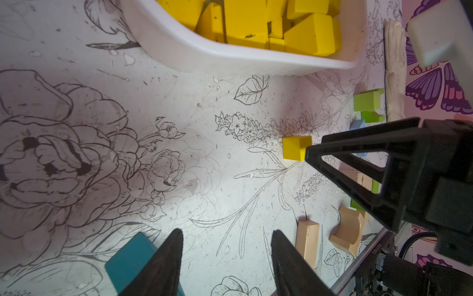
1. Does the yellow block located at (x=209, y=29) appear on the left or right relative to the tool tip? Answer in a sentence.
For alignment with the yellow block located at (x=209, y=29), the direction of travel is left.
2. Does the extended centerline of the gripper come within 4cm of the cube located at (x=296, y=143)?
no
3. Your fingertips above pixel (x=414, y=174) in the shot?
No.
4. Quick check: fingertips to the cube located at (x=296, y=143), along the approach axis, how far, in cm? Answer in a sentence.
Counting only the direction the gripper points, the cube located at (x=296, y=143) is ahead of the jaw tips by 11.1cm.
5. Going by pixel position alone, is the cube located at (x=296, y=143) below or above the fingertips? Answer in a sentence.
In the image, the cube located at (x=296, y=143) is above the fingertips.
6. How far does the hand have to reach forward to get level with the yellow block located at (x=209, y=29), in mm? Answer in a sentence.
For the fingertips to be even with the yellow block located at (x=209, y=29), the arm must advance 83mm.
